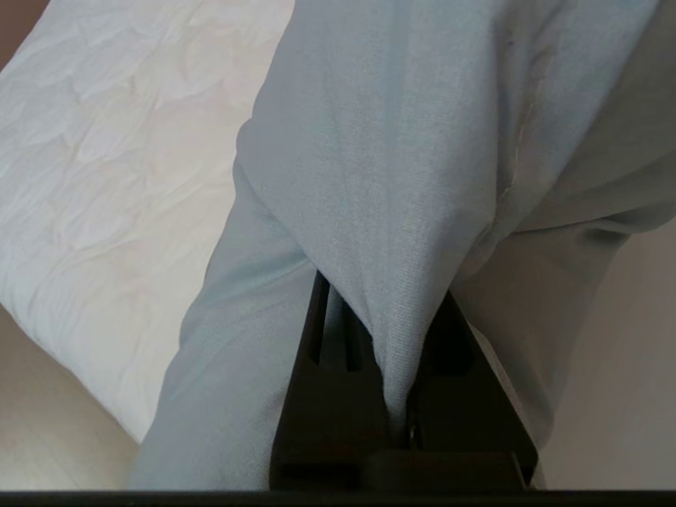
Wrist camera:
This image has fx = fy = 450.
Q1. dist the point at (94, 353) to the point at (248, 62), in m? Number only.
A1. 0.488

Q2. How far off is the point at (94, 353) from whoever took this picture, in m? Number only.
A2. 0.597

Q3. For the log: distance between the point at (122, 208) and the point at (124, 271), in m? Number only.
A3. 0.128

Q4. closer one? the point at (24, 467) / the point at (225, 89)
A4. point at (225, 89)

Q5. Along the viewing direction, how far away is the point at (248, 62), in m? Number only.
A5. 0.721

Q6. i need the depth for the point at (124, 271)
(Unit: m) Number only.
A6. 0.632

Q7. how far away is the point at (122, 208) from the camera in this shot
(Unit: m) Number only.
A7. 0.708

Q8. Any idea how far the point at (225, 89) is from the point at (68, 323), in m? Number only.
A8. 0.426

